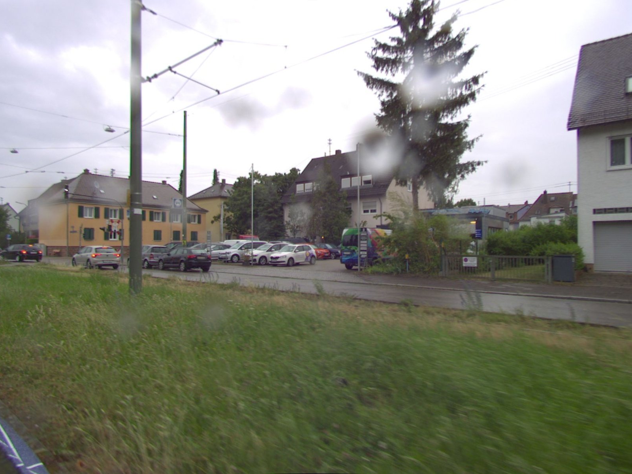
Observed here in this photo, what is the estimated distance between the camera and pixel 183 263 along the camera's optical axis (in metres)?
23.4

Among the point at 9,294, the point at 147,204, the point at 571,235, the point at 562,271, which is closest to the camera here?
the point at 9,294

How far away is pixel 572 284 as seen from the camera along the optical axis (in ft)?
47.7

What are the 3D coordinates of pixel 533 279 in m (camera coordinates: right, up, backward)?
(8.57, -1.63, -15.58)

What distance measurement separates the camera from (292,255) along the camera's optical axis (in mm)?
27258

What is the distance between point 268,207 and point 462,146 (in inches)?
1278

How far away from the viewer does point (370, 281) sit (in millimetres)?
17283

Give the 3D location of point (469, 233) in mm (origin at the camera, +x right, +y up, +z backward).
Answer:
(8292, 174, -21230)

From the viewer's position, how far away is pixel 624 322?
16.2m

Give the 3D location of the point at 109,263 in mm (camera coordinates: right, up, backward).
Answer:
(-12540, -1565, -23869)

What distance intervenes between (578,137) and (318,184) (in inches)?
1191

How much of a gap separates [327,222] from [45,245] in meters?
38.5

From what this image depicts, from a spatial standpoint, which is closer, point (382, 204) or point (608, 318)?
point (608, 318)

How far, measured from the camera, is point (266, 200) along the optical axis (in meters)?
52.8

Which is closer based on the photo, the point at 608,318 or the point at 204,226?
the point at 608,318

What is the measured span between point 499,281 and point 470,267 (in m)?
3.31

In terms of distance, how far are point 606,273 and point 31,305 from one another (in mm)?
19225

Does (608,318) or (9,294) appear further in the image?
(608,318)

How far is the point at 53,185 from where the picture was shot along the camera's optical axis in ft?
261

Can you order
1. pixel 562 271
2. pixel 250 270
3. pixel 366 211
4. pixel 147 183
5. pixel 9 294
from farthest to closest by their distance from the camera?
1. pixel 147 183
2. pixel 366 211
3. pixel 250 270
4. pixel 562 271
5. pixel 9 294

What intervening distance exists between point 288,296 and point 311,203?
39.7 m

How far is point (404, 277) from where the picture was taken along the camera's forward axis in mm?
18448

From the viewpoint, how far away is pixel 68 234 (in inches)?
1890
